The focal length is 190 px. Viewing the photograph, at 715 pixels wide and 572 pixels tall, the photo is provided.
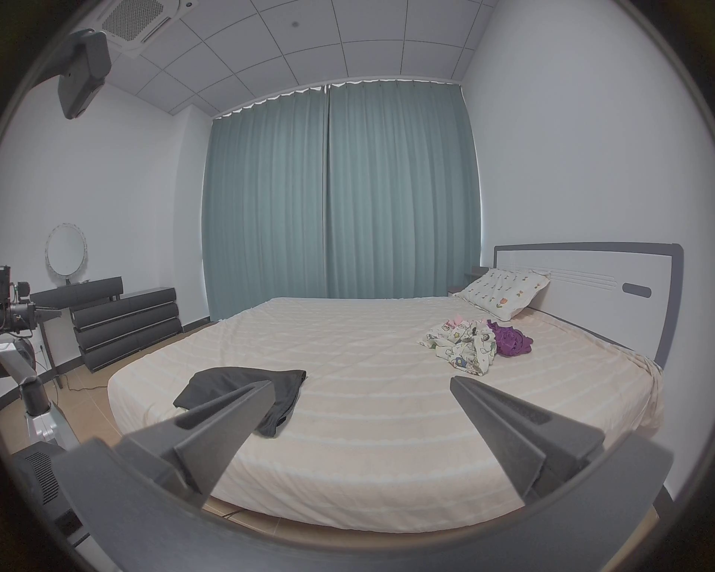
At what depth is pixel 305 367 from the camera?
60.3 centimetres

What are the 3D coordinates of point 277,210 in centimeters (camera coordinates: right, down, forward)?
(-87.4, -83.3, 195.4)

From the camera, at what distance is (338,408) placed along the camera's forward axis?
16.67 inches

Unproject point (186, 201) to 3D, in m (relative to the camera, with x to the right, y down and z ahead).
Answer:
(-2.064, -1.026, 1.744)

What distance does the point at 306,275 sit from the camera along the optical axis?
2028 mm

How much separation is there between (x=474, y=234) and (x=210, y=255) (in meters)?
3.150

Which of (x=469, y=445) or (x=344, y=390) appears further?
(x=344, y=390)

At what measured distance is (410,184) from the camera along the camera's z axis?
1.776 m

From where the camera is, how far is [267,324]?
1018 millimetres

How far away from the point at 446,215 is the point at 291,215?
63.97 inches

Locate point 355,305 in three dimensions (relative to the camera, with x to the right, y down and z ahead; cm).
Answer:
(-1.4, 14.3, 146.5)

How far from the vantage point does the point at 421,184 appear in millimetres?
1765

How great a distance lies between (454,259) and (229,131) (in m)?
3.229

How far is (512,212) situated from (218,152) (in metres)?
3.343

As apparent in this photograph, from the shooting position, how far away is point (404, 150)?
5.643 ft

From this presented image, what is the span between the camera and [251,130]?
1.806 metres

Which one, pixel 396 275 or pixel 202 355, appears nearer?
pixel 202 355

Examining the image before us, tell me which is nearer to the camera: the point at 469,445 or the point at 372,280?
the point at 469,445

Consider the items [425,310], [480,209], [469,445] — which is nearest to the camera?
[469,445]

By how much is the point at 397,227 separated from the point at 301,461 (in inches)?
74.90

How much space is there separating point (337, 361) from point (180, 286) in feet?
7.592

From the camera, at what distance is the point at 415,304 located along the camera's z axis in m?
1.403

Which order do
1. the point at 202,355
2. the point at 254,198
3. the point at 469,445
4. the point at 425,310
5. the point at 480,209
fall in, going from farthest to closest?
1. the point at 254,198
2. the point at 480,209
3. the point at 425,310
4. the point at 202,355
5. the point at 469,445
